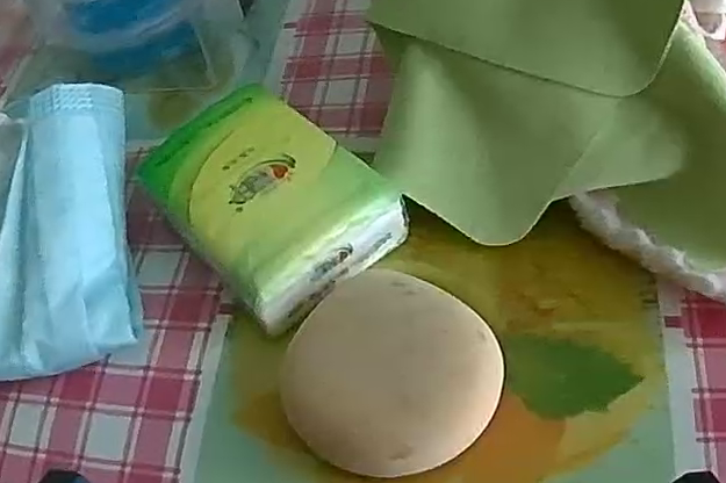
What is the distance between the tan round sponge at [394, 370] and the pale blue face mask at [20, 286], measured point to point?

about 0.10 meters

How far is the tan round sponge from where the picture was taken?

about 0.16 meters

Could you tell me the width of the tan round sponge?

about 0.05 meters

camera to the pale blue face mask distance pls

about 0.17 meters

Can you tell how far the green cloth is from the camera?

about 0.17 meters

